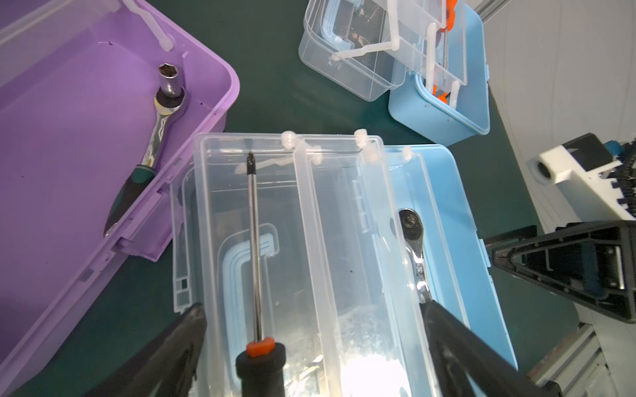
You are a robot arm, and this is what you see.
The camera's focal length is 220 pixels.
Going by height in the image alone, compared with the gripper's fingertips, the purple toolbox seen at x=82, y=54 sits higher.
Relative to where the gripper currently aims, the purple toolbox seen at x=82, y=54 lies 22.2 cm left and 10.4 cm up.
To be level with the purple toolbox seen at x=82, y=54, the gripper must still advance 18.3 cm.
